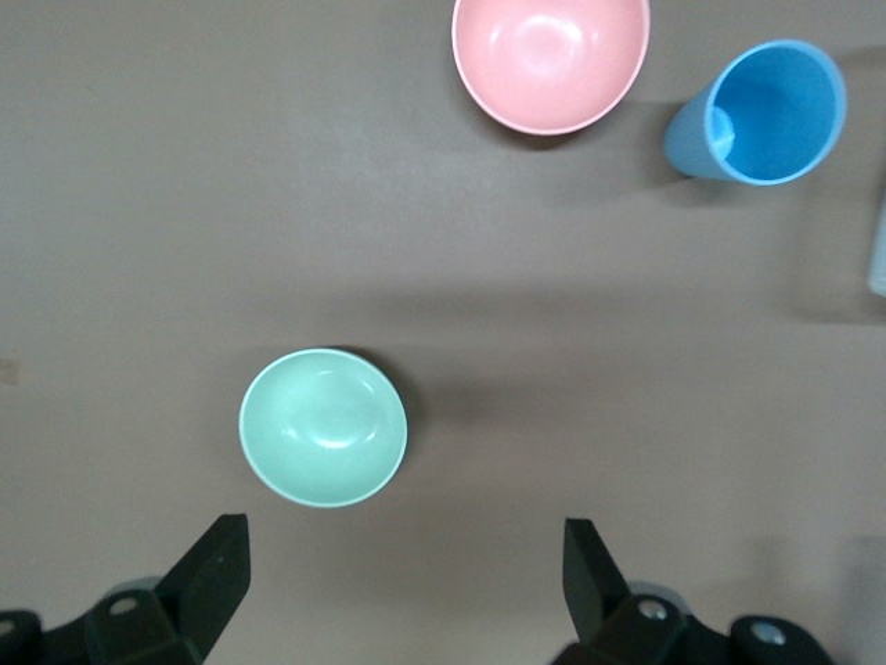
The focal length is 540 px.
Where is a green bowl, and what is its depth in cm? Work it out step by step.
Pixel: (323, 428)
Edge pixels: (238, 428), (407, 428)
Size in pixels = 407 - 238 = 169 px
True size ~ 13.7 cm
Depth = focal length * true size / size in pixels = 540 * 13.7 / 169 = 43.8 cm
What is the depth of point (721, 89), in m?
0.391
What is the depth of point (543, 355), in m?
0.468
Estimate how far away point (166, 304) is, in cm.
46.5
